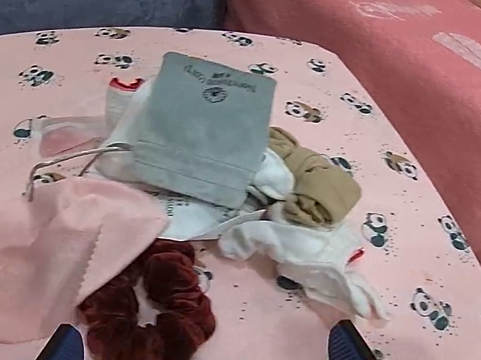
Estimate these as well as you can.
Find the distance between the grey pouch and the camera. Measure in cm.
~22.4cm
What is the distance between the camera and the pink cloth scrap in cm?
~19.5cm
narrower than 4cm, the grey pouch?
No
